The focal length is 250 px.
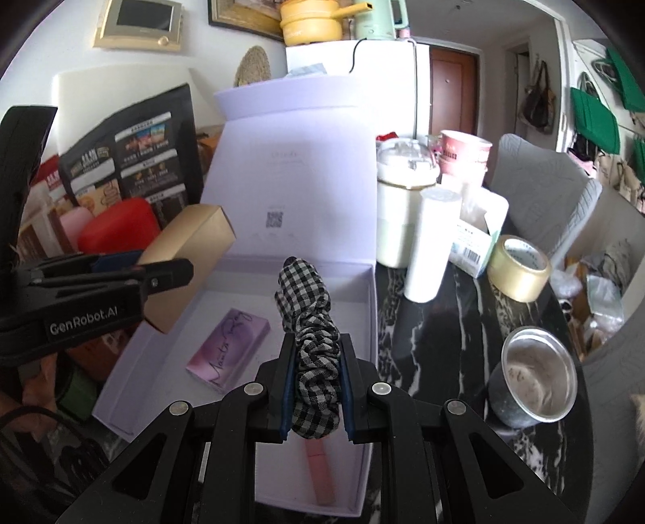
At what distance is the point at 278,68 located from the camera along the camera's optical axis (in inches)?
28.84

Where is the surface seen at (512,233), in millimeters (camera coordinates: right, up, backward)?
(428, 91, -416)

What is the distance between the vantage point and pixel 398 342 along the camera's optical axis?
244 millimetres

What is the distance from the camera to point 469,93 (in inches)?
89.14

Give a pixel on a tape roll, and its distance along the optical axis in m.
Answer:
(518, 268), 0.249 m

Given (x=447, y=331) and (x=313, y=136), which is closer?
(x=447, y=331)

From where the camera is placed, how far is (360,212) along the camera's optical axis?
0.843ft

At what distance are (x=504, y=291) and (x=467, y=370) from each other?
0.151 meters

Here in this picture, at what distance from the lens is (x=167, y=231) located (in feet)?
0.554

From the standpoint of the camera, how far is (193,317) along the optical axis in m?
0.280

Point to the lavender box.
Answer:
(365, 306)

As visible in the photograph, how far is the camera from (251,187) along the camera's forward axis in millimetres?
284

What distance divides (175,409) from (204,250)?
0.133 meters

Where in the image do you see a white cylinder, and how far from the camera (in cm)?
(429, 246), 23.7 cm

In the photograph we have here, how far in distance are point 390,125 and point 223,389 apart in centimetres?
88.3

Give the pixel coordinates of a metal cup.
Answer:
(538, 377)

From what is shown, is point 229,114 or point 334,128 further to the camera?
point 229,114

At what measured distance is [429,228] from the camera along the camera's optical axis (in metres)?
0.226

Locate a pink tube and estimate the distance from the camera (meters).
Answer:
[321,474], 0.141 meters

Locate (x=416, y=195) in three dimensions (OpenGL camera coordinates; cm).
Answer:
(11.2, 9.0, -25.4)

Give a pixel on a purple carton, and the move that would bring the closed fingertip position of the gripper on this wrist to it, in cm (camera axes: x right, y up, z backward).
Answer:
(230,349), offset (-8.6, -3.6, -9.6)

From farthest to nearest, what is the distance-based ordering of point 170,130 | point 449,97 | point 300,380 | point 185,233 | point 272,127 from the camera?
point 449,97 > point 272,127 > point 170,130 > point 185,233 > point 300,380

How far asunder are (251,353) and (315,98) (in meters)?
0.329
